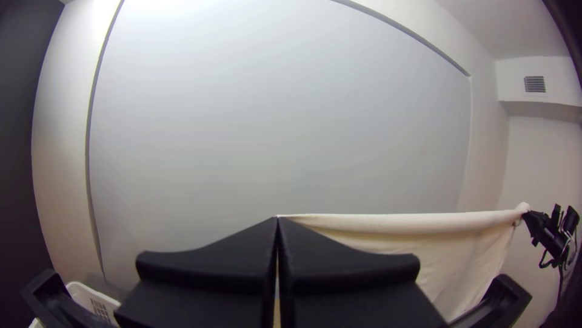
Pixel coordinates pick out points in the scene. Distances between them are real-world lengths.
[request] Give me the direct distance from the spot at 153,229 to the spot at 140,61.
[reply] 18.1 inches.
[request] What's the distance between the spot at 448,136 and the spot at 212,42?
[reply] 31.2 inches.
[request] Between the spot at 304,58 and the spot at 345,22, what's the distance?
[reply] 7.7 inches.
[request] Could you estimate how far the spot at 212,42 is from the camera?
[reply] 17.7 inches.
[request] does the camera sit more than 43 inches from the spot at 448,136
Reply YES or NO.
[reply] NO.
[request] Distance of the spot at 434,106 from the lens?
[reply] 20.6 inches.
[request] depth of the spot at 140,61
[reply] 17.0 inches.
